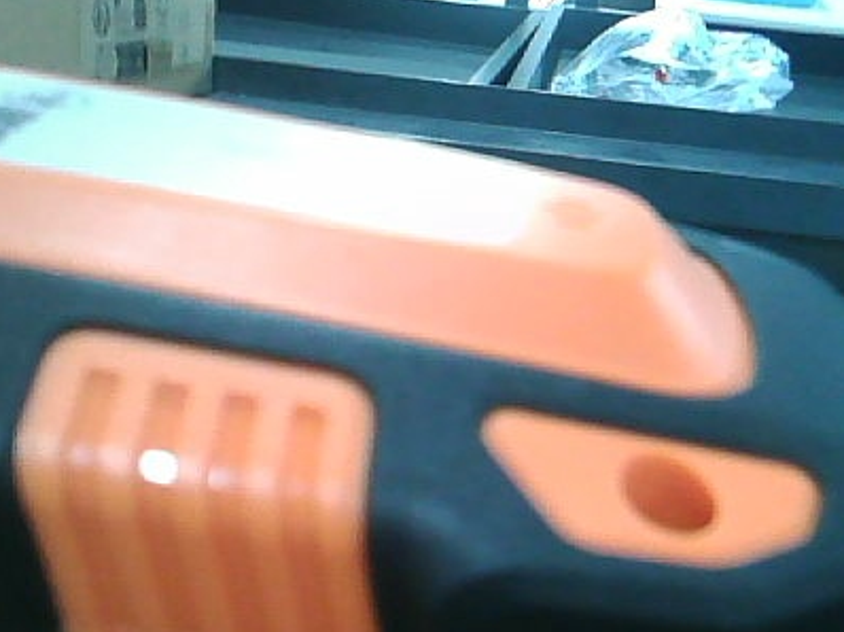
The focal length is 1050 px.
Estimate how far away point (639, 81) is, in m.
1.431
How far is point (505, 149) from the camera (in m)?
0.804
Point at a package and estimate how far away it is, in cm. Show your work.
Position in the image: (662, 56)
Edge pixels: (587, 46), (787, 70)
Apparent size = √((787 − 587)² + (70 − 46)²) = 201 px
Real size ≈ 27.9 cm
Depth = focal length × real size ÷ apparent size = 1050 × 27.9 ÷ 201 = 145.7 cm
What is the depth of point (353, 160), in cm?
9.1
